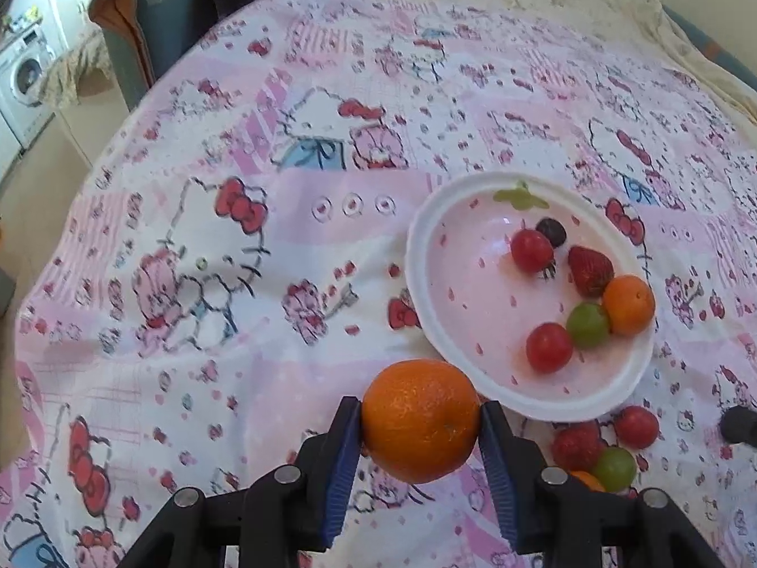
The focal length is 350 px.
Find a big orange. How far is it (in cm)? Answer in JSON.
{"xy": [421, 408], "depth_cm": 10.4}
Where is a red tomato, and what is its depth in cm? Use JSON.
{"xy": [551, 347], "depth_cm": 21.2}
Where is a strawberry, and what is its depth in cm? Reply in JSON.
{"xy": [591, 267], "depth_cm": 24.1}
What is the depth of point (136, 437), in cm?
14.0
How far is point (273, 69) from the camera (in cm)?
27.2
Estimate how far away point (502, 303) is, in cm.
24.5
